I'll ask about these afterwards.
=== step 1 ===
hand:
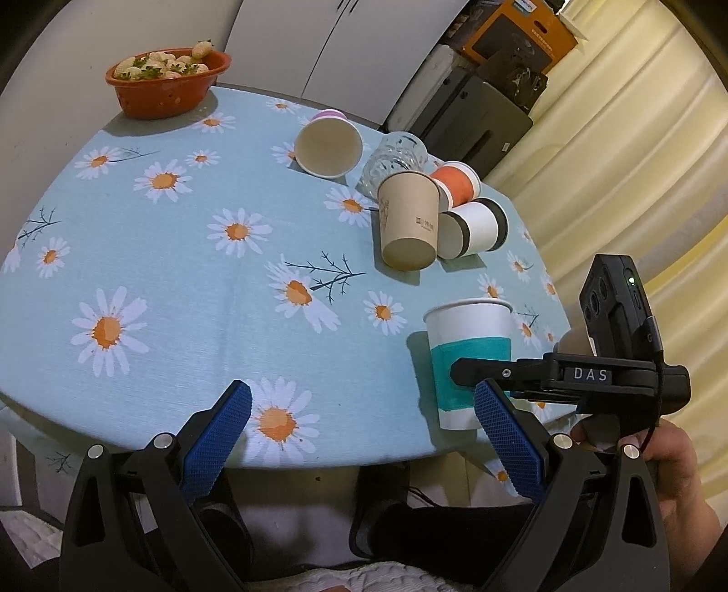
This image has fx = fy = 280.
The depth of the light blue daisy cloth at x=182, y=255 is 7 in.
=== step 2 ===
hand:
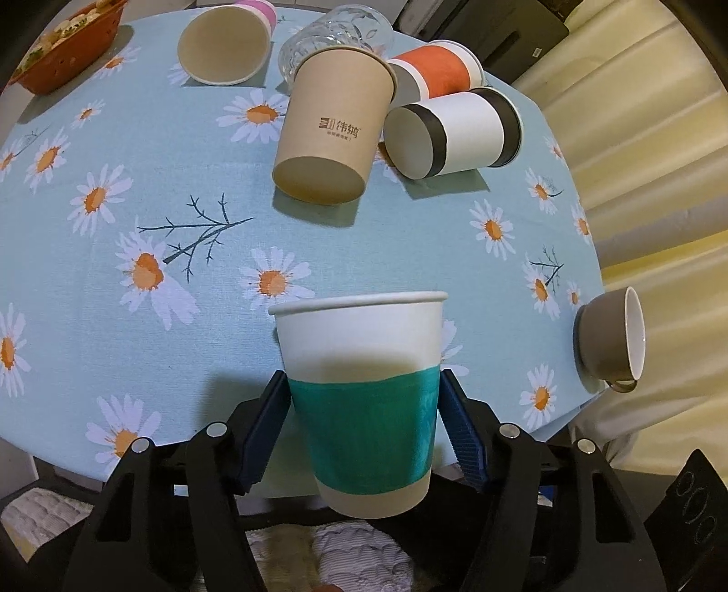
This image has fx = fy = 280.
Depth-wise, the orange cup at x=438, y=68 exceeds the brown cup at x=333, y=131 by 2 in.
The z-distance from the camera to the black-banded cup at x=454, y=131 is 6 in.
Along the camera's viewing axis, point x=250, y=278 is 6 in out.
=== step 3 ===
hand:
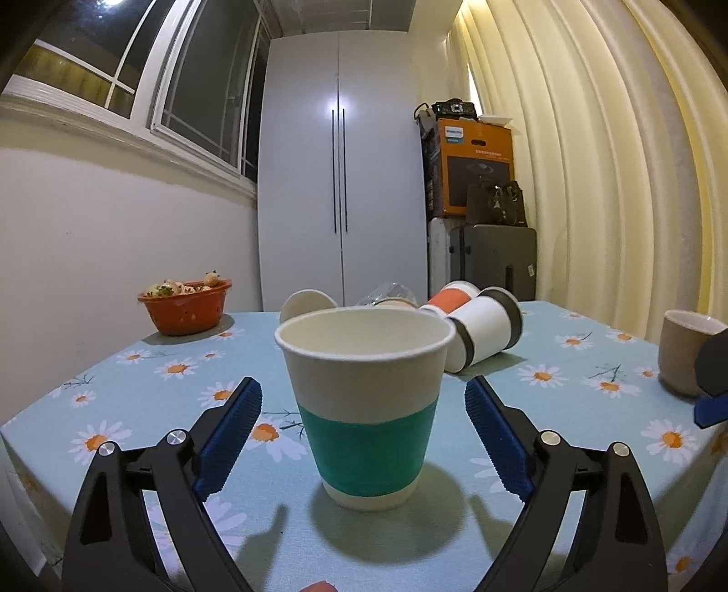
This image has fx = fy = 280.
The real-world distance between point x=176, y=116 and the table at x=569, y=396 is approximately 52 in.
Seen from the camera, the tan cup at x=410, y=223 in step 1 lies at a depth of 9 in.
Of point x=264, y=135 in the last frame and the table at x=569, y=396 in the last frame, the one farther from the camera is point x=264, y=135 in the last frame.
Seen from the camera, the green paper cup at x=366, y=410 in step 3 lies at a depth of 4 in.
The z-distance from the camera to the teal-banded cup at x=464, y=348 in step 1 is 7 in.
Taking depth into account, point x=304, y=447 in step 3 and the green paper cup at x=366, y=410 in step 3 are 4 in apart.
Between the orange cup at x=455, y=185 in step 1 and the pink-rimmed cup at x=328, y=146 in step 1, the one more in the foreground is the pink-rimmed cup.
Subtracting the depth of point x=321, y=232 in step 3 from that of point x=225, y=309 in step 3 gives -14 in.
